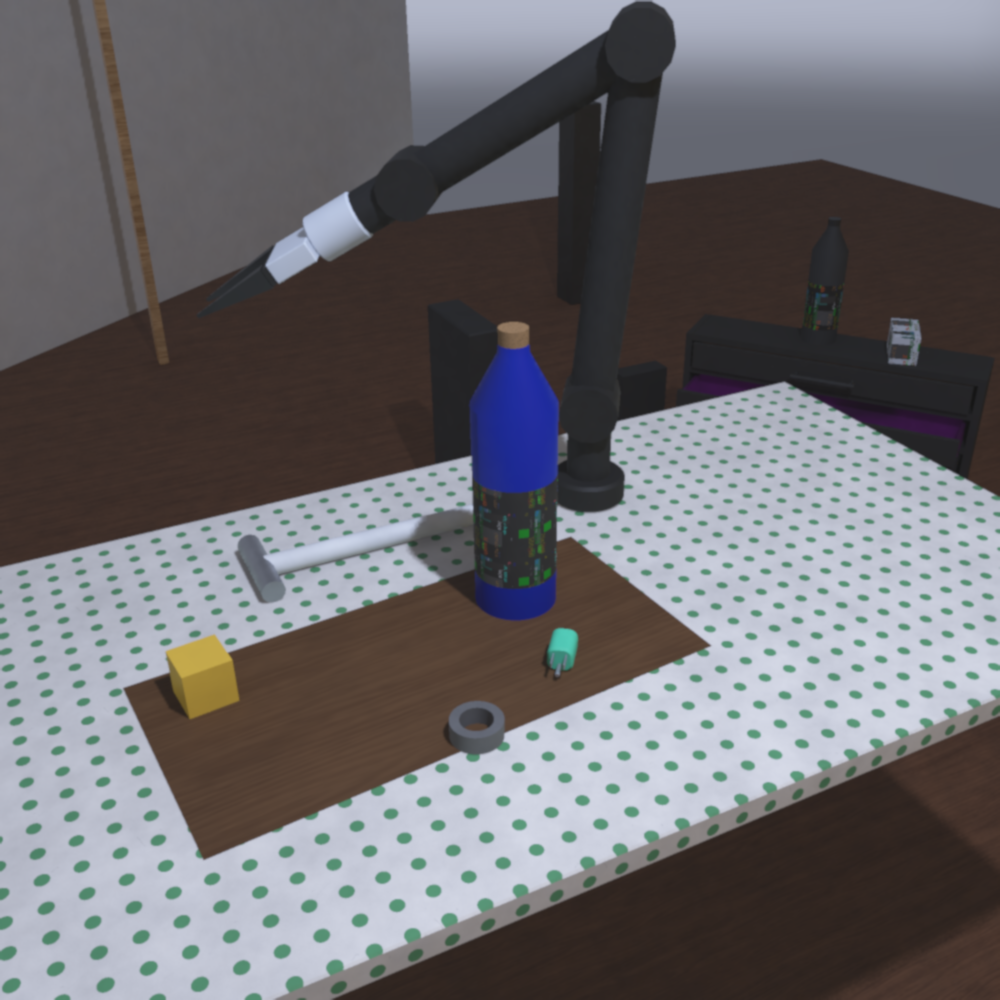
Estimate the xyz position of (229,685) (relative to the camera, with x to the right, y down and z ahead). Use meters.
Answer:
(-0.257, 0.176, 1.026)

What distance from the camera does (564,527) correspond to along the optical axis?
131.4 cm

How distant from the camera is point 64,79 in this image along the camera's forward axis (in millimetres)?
3890

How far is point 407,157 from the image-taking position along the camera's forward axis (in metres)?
1.206

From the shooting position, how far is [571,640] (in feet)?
3.511

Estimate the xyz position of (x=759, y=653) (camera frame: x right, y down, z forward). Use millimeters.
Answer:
(262, 155, 1092)

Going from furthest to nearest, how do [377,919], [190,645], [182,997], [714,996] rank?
[714,996] → [190,645] → [377,919] → [182,997]

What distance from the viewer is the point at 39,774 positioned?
957 mm

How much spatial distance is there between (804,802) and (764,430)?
83.6cm

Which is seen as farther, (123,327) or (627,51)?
(123,327)

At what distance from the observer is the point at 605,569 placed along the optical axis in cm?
123.0

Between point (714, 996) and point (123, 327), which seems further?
point (123, 327)

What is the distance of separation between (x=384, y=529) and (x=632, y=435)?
436 millimetres

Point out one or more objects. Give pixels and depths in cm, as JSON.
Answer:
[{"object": "bottle", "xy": [514, 482], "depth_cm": 106.5}]

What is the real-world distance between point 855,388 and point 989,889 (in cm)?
126.5

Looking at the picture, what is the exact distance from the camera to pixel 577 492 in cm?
133.0

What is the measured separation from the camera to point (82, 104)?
13.066ft

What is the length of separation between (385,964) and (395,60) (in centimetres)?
557.0
